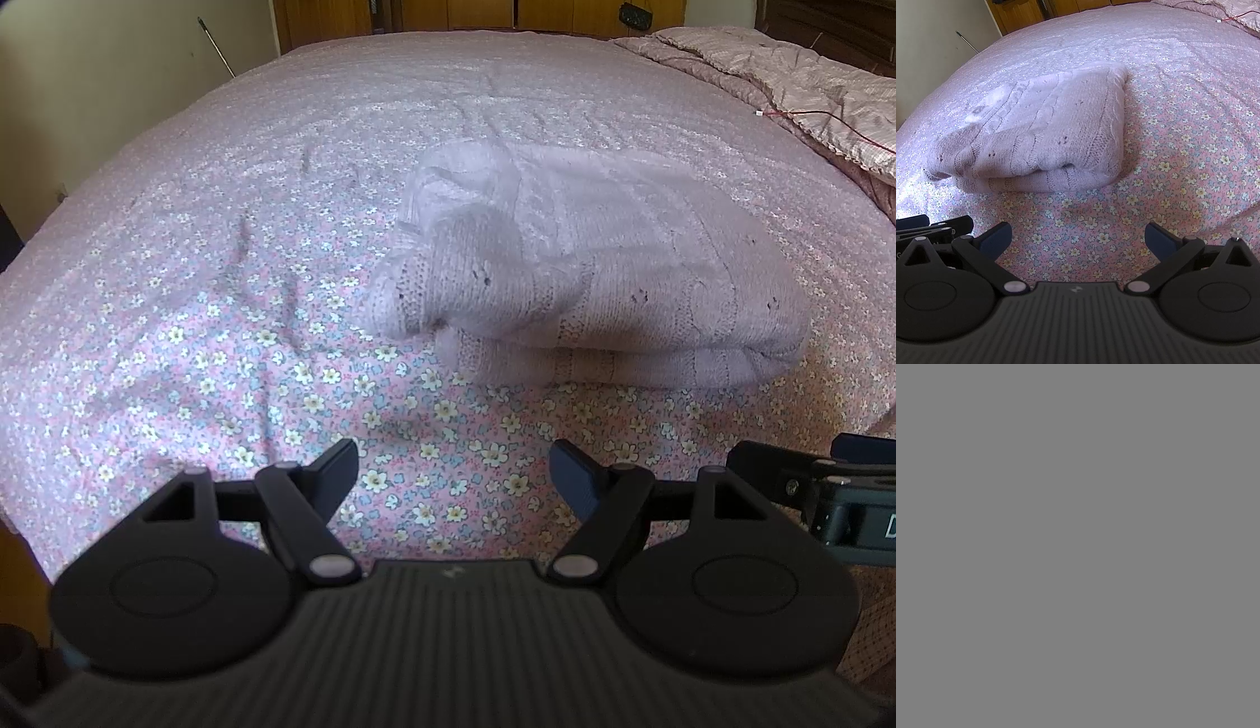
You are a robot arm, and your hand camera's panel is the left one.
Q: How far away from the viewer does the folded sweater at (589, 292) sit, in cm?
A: ~16.3cm
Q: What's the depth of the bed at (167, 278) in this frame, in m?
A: ~0.260m
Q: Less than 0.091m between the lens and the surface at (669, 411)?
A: no
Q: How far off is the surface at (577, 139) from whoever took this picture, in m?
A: ~0.400m
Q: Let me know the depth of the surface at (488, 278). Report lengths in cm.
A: ~15.7cm
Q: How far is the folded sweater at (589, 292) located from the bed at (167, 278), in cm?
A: ~29.0cm
